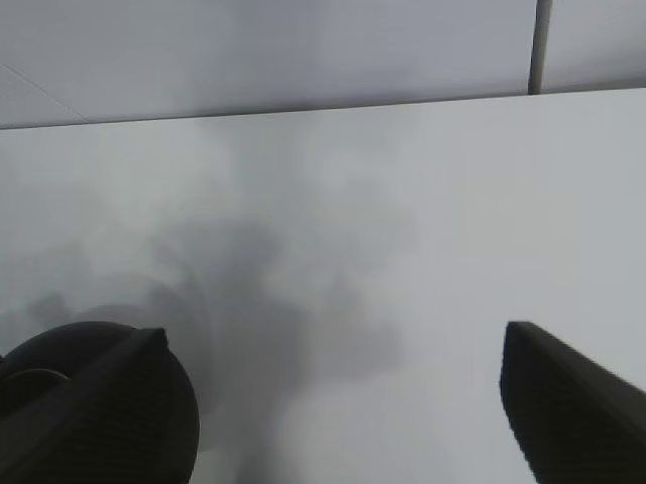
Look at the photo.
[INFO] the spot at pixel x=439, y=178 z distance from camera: 36 centimetres
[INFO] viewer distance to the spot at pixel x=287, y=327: 35 centimetres
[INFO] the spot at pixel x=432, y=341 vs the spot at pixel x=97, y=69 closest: The spot at pixel x=432, y=341
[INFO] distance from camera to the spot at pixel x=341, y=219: 37 centimetres
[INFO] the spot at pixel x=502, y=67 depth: 36 centimetres
